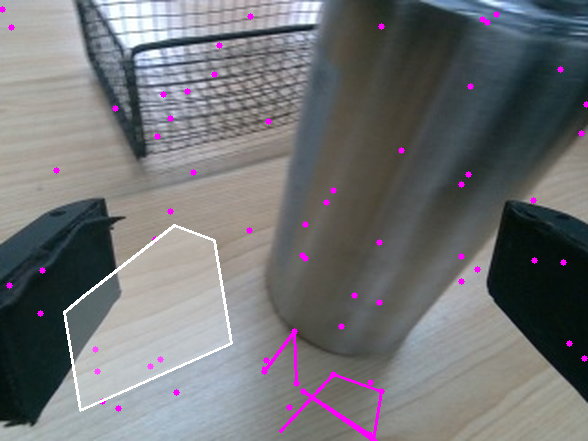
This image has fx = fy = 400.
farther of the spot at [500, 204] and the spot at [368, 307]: The spot at [368, 307].
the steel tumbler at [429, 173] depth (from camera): 116 mm.
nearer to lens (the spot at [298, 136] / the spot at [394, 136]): The spot at [394, 136].
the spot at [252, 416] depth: 181 mm.
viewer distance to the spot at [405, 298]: 163 mm.
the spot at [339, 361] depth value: 204 mm.
